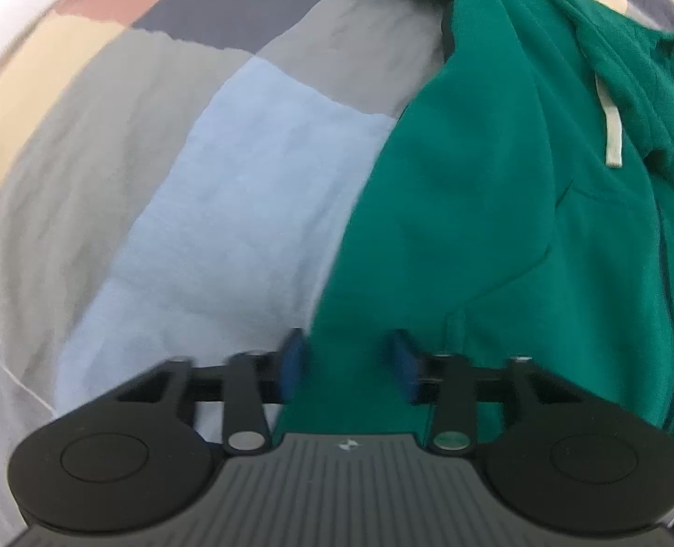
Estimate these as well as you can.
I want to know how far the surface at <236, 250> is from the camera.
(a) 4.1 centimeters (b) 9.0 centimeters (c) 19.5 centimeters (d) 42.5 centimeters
c

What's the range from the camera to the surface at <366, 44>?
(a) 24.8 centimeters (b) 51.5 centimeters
a

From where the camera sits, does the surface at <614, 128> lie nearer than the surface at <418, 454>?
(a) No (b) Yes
a

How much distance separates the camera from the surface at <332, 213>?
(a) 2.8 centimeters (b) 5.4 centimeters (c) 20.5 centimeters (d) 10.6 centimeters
c

